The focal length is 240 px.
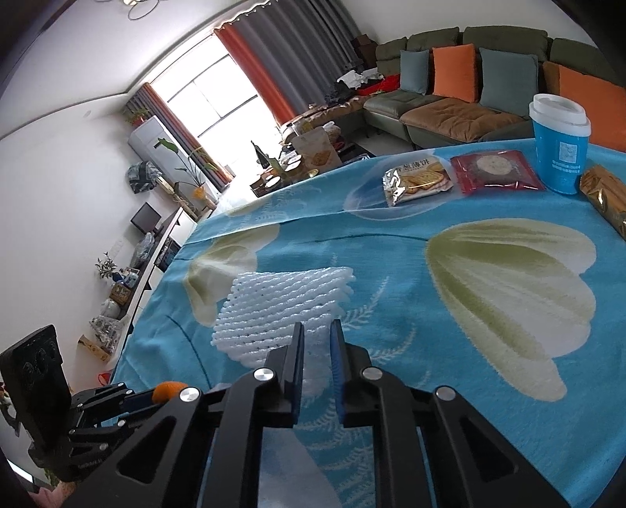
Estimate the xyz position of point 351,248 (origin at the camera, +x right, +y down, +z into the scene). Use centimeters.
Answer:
(2.8, -1.8, 19.0)

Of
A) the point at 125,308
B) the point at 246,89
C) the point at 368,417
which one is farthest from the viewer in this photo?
the point at 246,89

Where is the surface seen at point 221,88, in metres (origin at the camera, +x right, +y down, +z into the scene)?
(-1.394, -2.710, 2.591)

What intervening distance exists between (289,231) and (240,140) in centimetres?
385.2

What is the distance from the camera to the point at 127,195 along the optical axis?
207.8 centimetres

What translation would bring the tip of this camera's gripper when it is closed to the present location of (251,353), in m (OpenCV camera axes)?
(-0.045, 0.019, 0.025)

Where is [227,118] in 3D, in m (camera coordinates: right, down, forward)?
(-1.364, -2.351, 2.996)

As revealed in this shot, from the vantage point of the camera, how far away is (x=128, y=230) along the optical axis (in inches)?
77.22

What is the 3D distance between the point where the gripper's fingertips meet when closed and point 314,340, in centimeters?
0.8

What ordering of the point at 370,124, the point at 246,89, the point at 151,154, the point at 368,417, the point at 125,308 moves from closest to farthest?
the point at 368,417
the point at 125,308
the point at 370,124
the point at 151,154
the point at 246,89

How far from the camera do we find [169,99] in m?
2.437

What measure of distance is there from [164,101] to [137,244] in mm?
2208

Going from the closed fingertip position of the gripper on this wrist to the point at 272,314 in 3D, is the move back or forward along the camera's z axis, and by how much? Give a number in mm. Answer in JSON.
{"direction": "forward", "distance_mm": 29}

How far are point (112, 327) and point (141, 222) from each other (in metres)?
1.325

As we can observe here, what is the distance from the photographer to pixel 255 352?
5.97 inches

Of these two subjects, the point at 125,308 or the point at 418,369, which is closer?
the point at 418,369

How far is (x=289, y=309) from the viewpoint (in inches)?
5.97

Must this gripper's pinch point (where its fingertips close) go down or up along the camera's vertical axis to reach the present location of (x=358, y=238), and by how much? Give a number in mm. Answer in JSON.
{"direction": "up", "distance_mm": 63}

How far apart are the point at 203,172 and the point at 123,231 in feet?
5.152

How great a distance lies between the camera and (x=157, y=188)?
2.555 meters

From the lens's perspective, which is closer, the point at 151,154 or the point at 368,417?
the point at 368,417

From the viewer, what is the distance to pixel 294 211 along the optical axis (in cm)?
27.3

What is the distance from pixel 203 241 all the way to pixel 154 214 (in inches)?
106.10

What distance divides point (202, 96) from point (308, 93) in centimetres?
160.3

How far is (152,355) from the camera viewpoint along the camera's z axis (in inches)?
9.42

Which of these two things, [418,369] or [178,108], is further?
[178,108]

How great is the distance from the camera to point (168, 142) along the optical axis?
2.397 m
